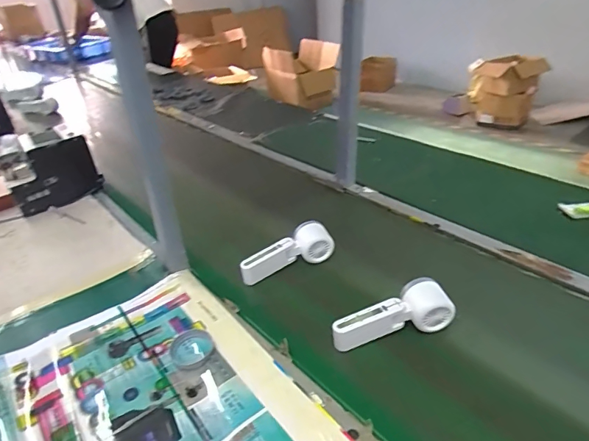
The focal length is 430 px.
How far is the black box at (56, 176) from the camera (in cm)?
94.6
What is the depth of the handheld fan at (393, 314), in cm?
58.1
